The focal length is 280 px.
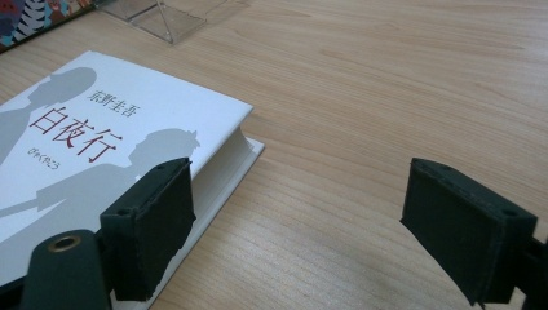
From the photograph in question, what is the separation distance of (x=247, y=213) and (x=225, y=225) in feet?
0.043

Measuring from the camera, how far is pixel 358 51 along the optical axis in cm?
23.3

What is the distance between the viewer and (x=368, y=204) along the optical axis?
0.484ft

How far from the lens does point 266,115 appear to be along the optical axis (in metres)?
0.196

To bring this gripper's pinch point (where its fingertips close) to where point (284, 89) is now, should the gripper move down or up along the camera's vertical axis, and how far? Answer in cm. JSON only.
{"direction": "up", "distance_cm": 5.6}

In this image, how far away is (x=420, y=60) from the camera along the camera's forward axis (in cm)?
21.7

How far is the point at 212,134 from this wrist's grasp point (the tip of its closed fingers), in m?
0.049

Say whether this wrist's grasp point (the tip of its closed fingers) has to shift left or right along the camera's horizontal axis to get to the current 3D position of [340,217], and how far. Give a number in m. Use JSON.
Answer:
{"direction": "right", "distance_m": 0.026}

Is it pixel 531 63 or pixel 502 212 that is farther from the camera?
pixel 531 63

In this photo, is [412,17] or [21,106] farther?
[412,17]

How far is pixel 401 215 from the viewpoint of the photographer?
142mm

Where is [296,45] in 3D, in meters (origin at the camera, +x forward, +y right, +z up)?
(0.247, 0.021, 0.096)

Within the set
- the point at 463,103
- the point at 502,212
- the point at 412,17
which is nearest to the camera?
the point at 502,212

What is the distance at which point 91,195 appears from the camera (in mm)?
122

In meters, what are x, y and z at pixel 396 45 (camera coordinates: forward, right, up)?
(0.232, 0.102, 0.091)

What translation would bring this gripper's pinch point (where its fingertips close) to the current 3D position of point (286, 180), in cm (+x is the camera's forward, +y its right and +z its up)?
(5.0, -0.1, -0.8)

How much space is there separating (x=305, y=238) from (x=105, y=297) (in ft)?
0.346

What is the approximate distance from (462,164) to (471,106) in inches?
2.01

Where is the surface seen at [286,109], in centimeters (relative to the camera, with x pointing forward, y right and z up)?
(19.8, 0.9, 3.2)

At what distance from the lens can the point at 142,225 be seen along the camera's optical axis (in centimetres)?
6.5

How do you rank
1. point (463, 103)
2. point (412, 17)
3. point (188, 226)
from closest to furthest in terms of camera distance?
point (188, 226) → point (463, 103) → point (412, 17)

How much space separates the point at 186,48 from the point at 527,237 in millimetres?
271

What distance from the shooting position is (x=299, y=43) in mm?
249

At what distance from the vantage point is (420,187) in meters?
0.084

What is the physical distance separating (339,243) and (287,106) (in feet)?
0.337

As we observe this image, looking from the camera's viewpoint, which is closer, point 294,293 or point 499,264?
point 499,264

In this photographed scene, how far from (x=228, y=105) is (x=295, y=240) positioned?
78 mm
